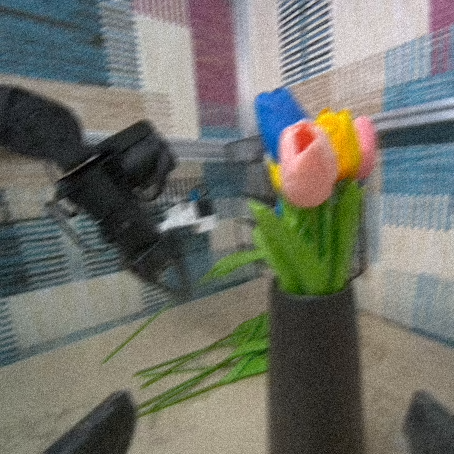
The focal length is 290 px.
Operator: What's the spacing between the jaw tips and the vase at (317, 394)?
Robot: 14.0 centimeters
